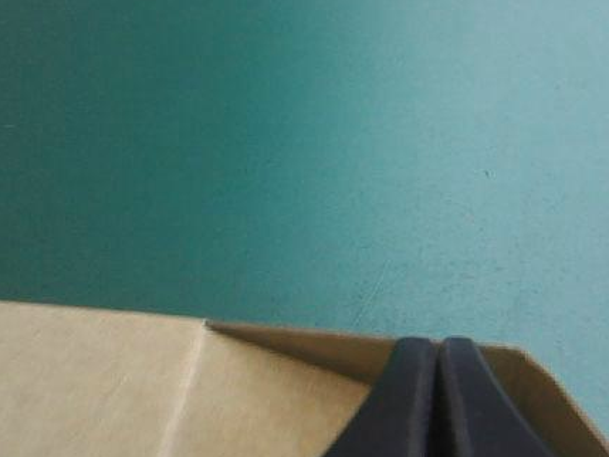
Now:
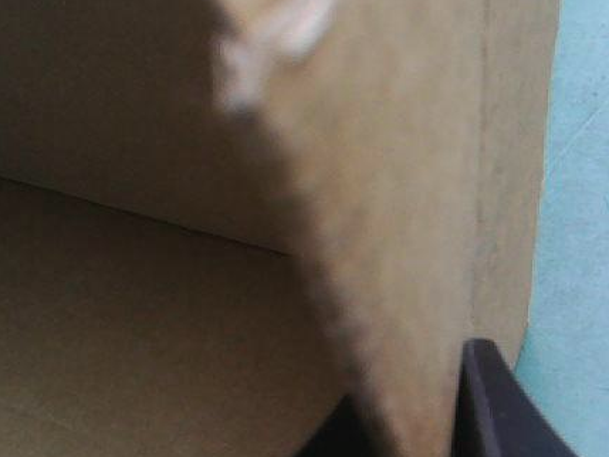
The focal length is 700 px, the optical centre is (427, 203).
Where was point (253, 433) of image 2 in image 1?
out of view
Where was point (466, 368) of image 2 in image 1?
on the gripper
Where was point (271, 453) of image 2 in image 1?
out of view
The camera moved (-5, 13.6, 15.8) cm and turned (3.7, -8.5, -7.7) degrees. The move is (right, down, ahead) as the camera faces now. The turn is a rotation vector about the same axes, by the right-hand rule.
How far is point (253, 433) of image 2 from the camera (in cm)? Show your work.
In image 1: out of view, so can't triangulate
Depth ≈ 20.5 cm
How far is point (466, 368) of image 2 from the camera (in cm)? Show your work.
In image 1: it moves with the camera, so can't triangulate
Depth ≈ 10.5 cm
